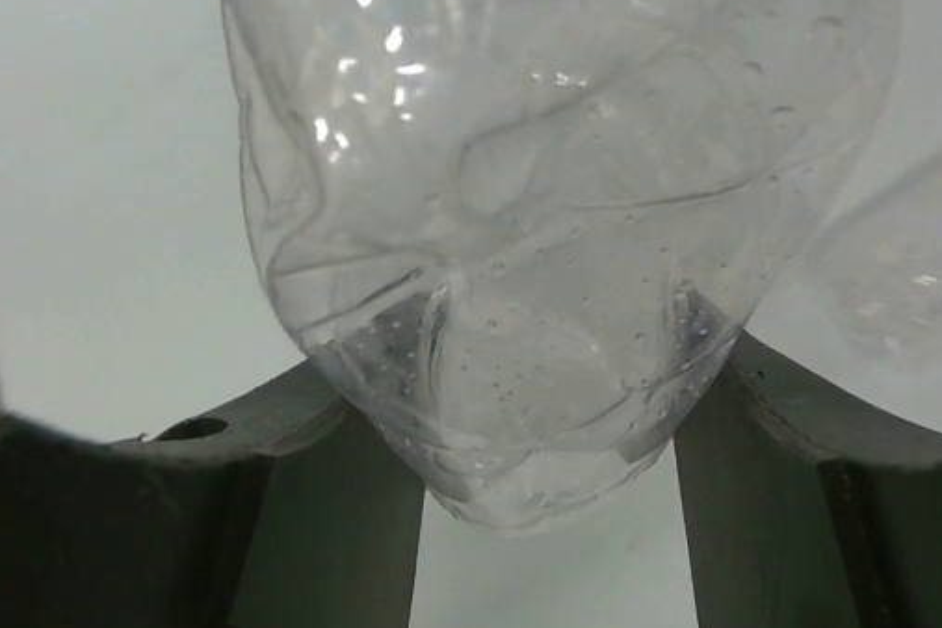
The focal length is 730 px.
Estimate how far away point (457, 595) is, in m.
0.277
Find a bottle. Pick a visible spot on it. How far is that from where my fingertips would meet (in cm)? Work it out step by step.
Where the fingertips would meet: pixel (552, 295), depth ≈ 14.9 cm
Bottle: pixel (560, 13), depth ≈ 36.1 cm
Ahead = object depth - fingertip depth = 36.1 - 14.9 = 21.2 cm
Right of the fingertips ≈ 0.2 cm
Down from the fingertips ≈ -11.6 cm
Total distance = √(ahead² + right² + down²) = √(21.2² + 0.2² + (-11.6)²) = 24.2 cm
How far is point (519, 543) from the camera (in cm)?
28.6
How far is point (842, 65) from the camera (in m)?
0.405
